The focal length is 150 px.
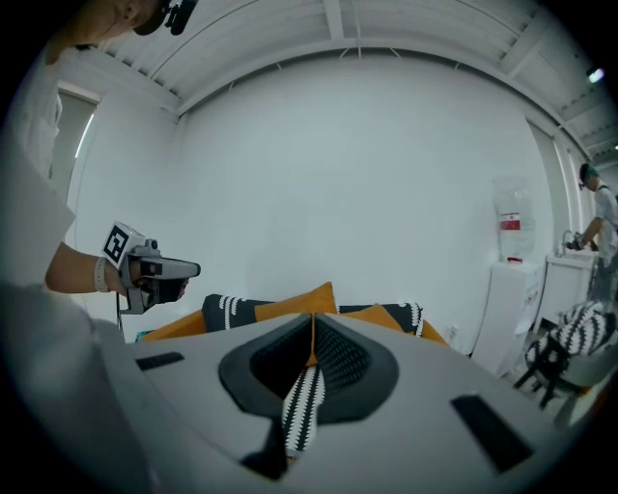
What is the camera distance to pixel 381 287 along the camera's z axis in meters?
0.789

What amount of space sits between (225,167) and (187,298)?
1.309 m

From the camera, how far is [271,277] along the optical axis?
0.949m

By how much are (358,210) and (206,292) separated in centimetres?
138.0

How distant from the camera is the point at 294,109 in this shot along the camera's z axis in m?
0.877

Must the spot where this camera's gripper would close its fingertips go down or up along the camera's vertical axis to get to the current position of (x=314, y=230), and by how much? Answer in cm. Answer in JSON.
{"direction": "up", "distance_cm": 13.7}

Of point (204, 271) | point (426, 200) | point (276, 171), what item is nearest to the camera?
point (426, 200)

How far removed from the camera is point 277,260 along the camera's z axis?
0.932 m

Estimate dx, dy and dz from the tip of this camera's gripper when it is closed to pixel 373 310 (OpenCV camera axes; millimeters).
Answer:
(338, 303, 607)

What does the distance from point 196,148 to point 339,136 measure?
1.453 meters

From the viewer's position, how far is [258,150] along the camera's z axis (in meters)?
0.954

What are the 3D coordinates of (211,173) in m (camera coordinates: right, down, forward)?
(-0.872, -0.622, 1.062)

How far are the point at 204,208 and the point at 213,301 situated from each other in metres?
0.780

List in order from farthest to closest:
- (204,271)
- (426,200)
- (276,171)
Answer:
(204,271) → (276,171) → (426,200)

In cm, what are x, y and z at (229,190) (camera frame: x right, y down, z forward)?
(-64.1, -41.8, 101.5)

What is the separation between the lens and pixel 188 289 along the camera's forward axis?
115.3 centimetres

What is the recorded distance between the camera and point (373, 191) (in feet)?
2.580

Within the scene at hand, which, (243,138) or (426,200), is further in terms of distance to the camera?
(243,138)

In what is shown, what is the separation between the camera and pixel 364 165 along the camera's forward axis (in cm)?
79.1

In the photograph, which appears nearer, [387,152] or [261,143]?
[387,152]

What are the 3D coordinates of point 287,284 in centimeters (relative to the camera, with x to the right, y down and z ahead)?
(-15.8, 26.1, 92.3)

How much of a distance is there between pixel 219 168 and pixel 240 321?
1.236 meters

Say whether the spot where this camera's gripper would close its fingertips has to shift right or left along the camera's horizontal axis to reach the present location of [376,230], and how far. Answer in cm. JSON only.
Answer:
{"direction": "right", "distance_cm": 37.4}

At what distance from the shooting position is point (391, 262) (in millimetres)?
775

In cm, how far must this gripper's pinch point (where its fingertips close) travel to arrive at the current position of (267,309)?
79.4

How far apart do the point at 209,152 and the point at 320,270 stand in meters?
1.457

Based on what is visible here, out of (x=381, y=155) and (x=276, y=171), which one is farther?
(x=276, y=171)
